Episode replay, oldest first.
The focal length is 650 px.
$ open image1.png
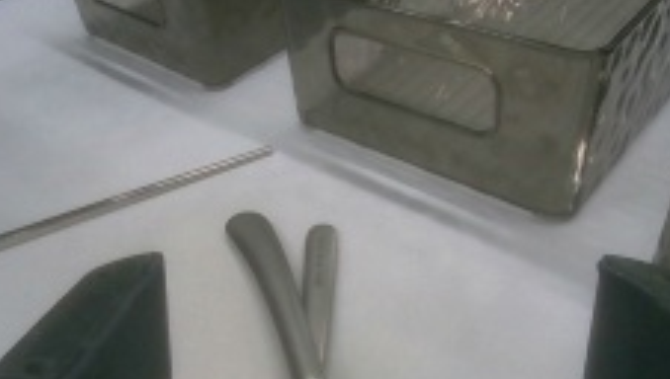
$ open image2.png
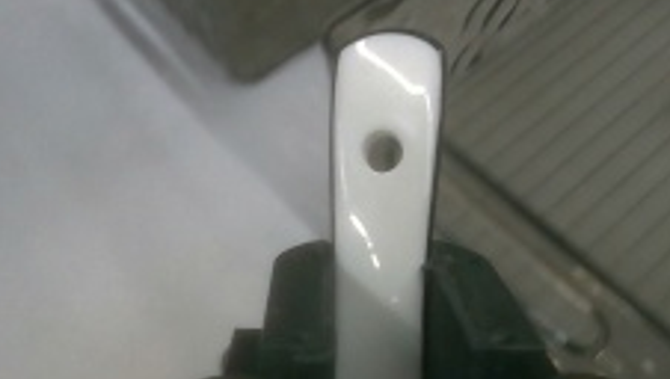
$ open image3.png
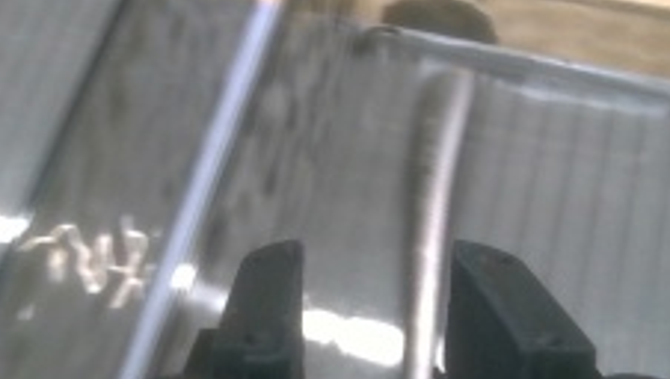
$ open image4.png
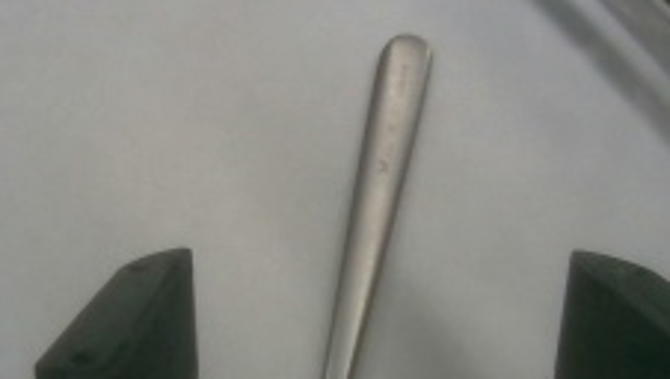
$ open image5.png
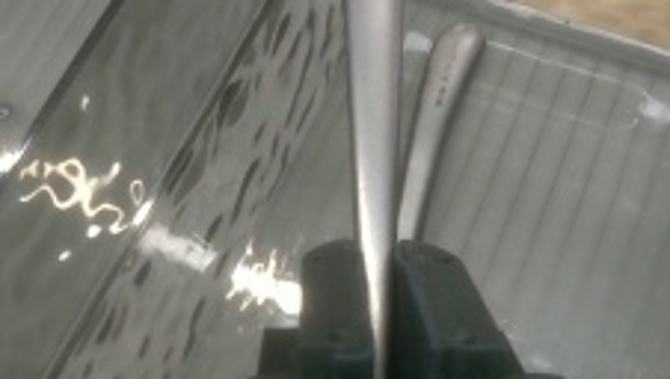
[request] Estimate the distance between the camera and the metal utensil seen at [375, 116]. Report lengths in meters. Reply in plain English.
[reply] Maybe 0.094 m.
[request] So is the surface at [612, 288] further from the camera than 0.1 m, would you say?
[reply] yes
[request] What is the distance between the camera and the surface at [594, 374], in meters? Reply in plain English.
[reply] Depth: 0.202 m.
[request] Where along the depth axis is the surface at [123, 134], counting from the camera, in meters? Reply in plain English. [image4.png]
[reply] Estimated at 0.169 m.
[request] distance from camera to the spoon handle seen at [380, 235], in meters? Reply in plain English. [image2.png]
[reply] Somewhere near 0.082 m.
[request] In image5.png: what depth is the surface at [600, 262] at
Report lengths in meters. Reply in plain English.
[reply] Close to 0.218 m.
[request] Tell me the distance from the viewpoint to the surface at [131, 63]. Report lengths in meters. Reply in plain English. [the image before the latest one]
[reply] Close to 0.175 m.
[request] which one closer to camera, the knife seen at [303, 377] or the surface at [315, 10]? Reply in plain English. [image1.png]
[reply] That's the knife seen at [303, 377].
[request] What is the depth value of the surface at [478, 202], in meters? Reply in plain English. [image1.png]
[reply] Approximately 0.283 m.
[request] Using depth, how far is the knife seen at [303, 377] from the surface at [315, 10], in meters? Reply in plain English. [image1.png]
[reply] 0.160 m or so.
